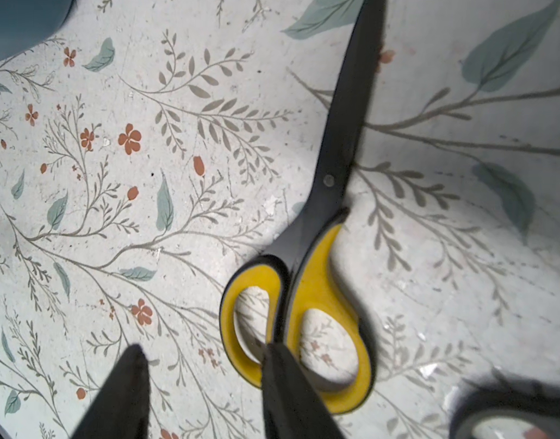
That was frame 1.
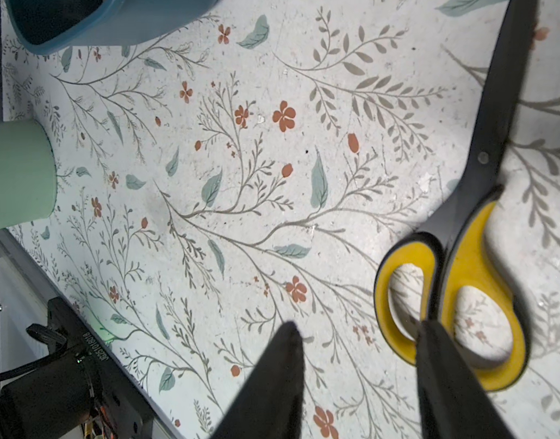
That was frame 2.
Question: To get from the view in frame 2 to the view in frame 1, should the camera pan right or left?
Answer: right

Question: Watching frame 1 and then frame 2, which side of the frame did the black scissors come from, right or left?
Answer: left

